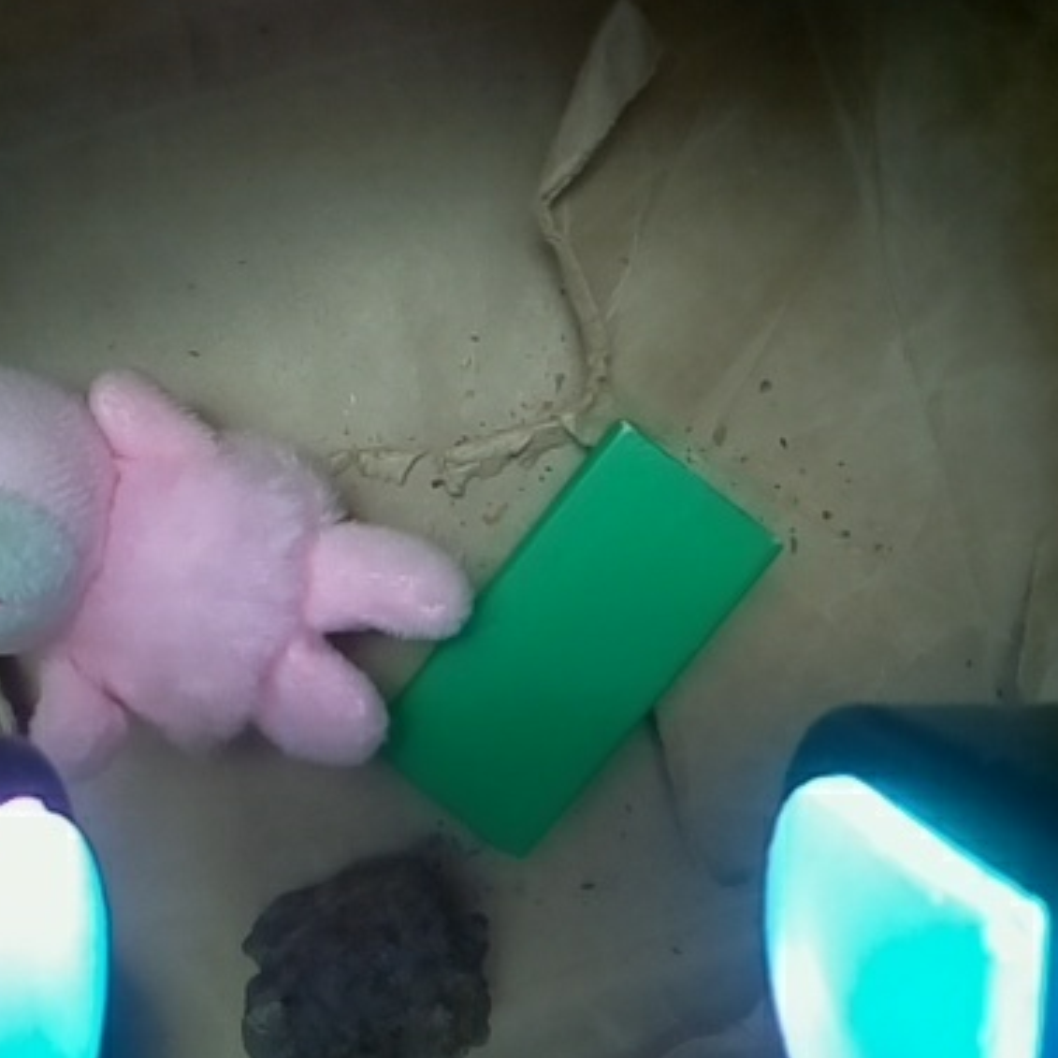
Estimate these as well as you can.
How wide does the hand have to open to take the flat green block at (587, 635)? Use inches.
1.2 in
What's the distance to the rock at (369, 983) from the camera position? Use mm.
130 mm
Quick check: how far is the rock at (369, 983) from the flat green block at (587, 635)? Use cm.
5.9 cm
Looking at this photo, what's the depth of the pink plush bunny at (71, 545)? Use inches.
4.4 in
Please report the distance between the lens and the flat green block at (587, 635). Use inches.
5.2 in
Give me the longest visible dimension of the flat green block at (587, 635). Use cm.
6.1 cm
